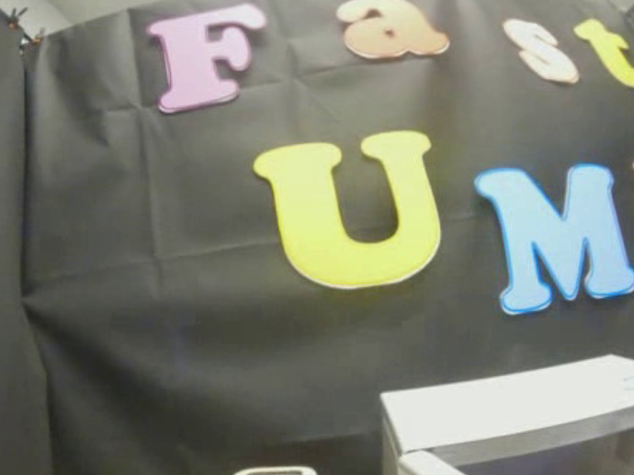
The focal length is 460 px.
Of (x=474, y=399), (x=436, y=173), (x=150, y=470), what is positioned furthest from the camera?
(x=436, y=173)

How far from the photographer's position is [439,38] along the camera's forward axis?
3.434 ft

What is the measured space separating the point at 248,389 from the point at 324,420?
15.8 cm

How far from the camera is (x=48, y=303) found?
786 mm

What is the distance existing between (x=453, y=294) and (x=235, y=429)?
1.661ft

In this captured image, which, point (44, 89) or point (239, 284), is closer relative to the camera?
point (239, 284)

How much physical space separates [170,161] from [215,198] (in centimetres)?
14.9

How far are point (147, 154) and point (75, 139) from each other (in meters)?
0.195

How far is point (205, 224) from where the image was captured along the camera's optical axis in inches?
34.42

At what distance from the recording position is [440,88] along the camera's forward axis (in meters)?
0.996

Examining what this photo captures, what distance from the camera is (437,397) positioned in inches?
24.25

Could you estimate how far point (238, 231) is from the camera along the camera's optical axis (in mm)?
870

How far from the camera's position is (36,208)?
2.780 feet

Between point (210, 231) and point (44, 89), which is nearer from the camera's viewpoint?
point (210, 231)

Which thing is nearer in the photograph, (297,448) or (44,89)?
(297,448)

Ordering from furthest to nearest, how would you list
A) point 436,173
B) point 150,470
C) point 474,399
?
point 436,173, point 150,470, point 474,399

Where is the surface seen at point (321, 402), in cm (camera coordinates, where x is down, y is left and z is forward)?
(33.5, -2.1, 77.8)

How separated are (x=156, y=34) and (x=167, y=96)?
0.269 metres

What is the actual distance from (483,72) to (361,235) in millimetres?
596

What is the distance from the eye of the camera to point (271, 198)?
2.940 feet

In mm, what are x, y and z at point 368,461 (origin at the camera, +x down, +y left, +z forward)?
(465, -124, 760)

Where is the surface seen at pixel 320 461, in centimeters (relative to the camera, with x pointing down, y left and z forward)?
(46.5, -3.0, 75.2)

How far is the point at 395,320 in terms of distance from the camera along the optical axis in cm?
83.2
